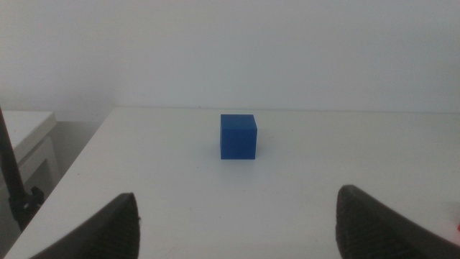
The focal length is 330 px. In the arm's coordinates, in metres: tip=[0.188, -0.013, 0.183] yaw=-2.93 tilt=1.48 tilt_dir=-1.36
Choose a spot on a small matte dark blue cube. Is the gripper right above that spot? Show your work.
Small matte dark blue cube: pixel (238, 128)
Going straight down, the gripper lands: below the picture
Offset right in the picture ≈ 0.016 m
Offset up in the picture ≈ 0.325 m
Picture right, in the arm's axes = (cos(yaw), sin(yaw)) = (cos(-2.93), sin(-2.93)) = (-0.978, -0.210)
Picture up, in the arm's axes = (-sin(yaw), cos(yaw)) = (0.210, -0.978)
Move = offset right × picture right + offset up × picture up = 0.016 × (-0.978, -0.210) + 0.325 × (0.210, -0.978) = (0.053, -0.321) m
New position = tip + move = (0.188, -0.013) + (0.053, -0.321) = (0.241, -0.334) m
Distance to move = √(0.053² + (-0.321)²) = 0.325 m
Lined up (within 0.02 m)? 0.325 ≥ 0.02, so no
